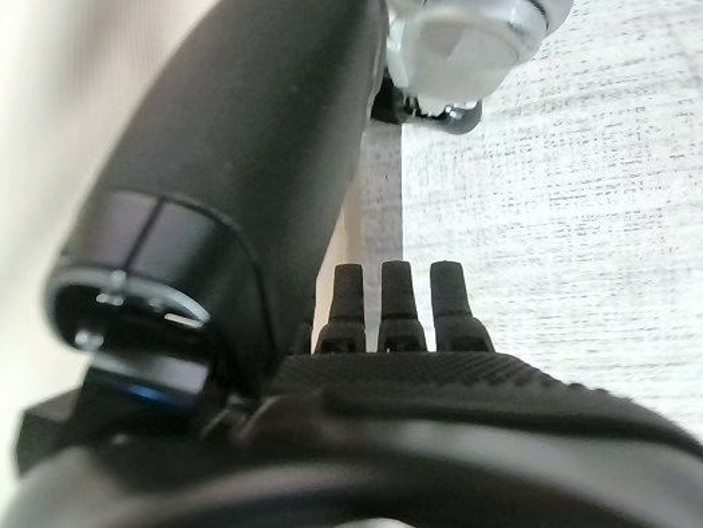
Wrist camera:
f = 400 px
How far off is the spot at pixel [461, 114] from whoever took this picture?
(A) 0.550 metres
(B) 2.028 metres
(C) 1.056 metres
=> A
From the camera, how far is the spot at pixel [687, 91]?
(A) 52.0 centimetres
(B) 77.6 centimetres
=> A
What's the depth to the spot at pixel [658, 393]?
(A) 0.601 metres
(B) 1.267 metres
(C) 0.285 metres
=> A
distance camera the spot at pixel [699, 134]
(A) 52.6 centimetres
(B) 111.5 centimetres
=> A
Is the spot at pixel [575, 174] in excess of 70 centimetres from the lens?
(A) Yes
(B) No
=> B
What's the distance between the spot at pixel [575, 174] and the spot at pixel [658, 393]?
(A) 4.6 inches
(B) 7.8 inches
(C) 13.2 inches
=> C
